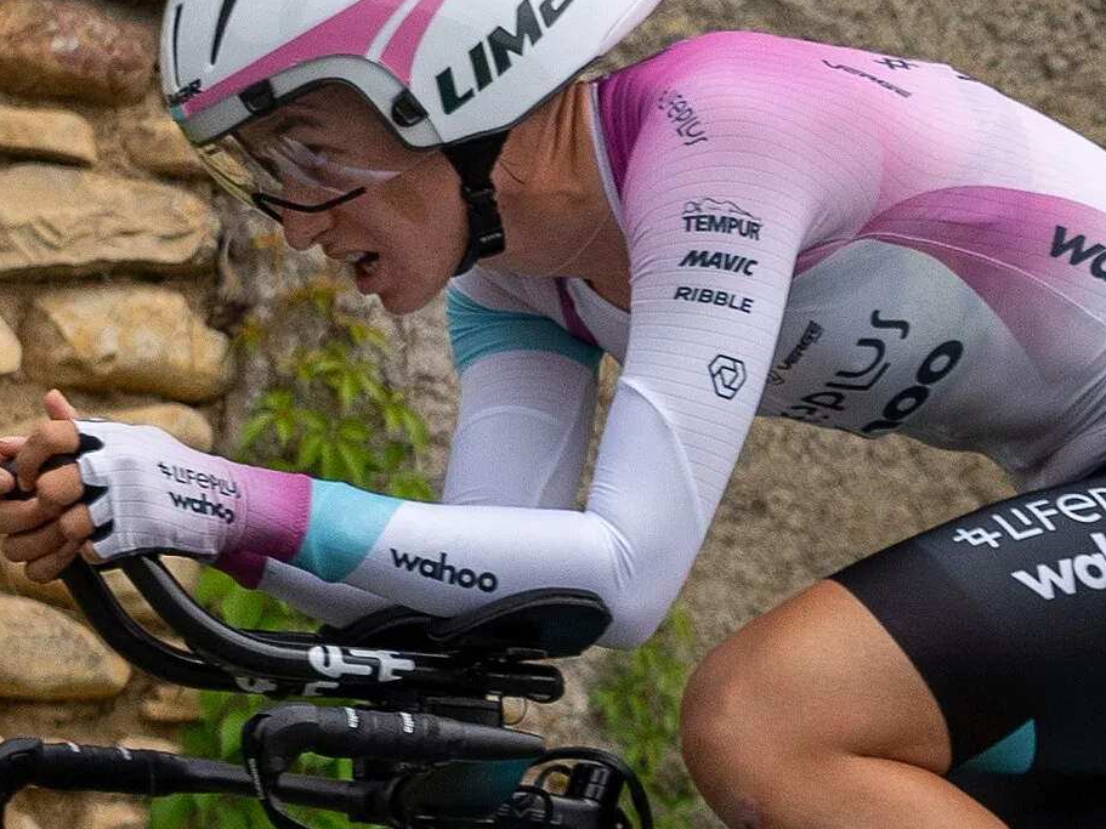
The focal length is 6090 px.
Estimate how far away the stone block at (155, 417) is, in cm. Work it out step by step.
Opposite edges: (77, 409), (214, 434)
Real span ≈ 19.8 cm
Span in the image = √((214 - 77)² + (434 - 409)²) = 139 px
Depth = focal length · real span / span in the image = 6090 · 19.8 / 139 = 867.5 cm
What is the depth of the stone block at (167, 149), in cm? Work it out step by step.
Opposite edges: (123, 125), (202, 175)
Real span ≈ 13.2 cm
Span in the image = √((202 - 123)² + (175 - 125)²) = 93 px
Depth = focal length · real span / span in the image = 6090 · 13.2 / 93 = 864.4 cm
